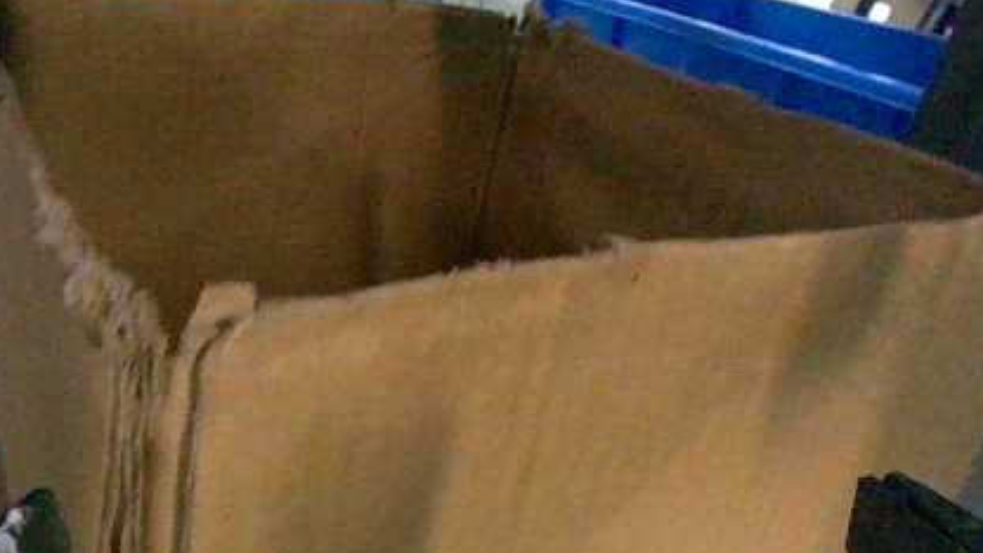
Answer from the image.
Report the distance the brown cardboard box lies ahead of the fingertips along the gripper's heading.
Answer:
0.078 meters
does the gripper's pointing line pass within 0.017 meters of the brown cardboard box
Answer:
no
